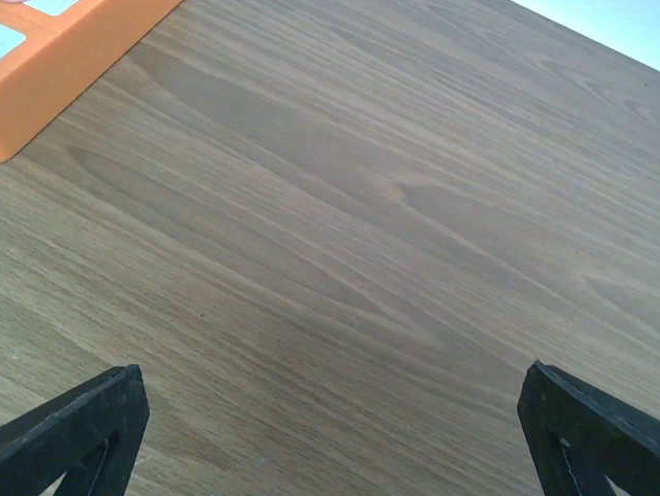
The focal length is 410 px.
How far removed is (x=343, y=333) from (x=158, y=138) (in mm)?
128

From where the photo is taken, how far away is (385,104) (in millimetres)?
240

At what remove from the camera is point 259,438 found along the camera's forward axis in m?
0.148

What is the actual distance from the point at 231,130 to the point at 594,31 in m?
0.331

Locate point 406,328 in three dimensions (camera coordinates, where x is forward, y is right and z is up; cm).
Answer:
(17.9, 3.3, -3.5)

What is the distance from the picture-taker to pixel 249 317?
16.7 cm

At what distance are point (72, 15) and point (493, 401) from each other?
0.251m

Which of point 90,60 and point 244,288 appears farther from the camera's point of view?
point 90,60

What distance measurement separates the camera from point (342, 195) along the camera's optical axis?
0.670 feet

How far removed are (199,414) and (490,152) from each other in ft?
0.675

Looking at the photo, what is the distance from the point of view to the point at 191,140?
0.201 m

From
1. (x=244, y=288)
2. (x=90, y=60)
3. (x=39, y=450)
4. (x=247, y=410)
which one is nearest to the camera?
(x=39, y=450)

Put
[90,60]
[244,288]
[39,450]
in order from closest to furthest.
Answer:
[39,450], [244,288], [90,60]

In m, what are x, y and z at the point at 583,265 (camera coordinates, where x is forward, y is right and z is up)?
(0.216, 0.135, -0.009)

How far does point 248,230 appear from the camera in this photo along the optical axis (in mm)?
185

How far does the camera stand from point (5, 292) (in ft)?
0.500

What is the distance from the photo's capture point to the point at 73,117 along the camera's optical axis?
0.193m

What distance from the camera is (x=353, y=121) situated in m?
0.229

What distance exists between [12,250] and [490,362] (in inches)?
7.99

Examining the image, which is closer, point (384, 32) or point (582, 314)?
point (582, 314)

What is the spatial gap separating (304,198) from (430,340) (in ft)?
0.288

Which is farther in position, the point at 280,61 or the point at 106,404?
the point at 280,61

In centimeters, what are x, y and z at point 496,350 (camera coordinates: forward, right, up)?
(18.3, 7.5, -4.6)
